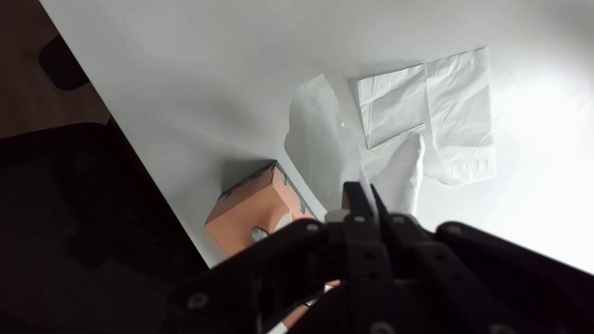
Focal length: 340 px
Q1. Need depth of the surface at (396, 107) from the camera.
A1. The camera is 54.5 cm from the surface at (396, 107).

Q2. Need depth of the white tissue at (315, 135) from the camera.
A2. The camera is 19.9 cm from the white tissue at (315, 135).

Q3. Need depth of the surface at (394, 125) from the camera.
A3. The camera is 55.3 cm from the surface at (394, 125).

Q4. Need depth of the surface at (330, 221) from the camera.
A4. The camera is 14.0 cm from the surface at (330, 221).

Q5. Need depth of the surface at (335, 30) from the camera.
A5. The camera is 51.0 cm from the surface at (335, 30).

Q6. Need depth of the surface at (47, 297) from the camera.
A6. The camera is 56.1 cm from the surface at (47, 297).

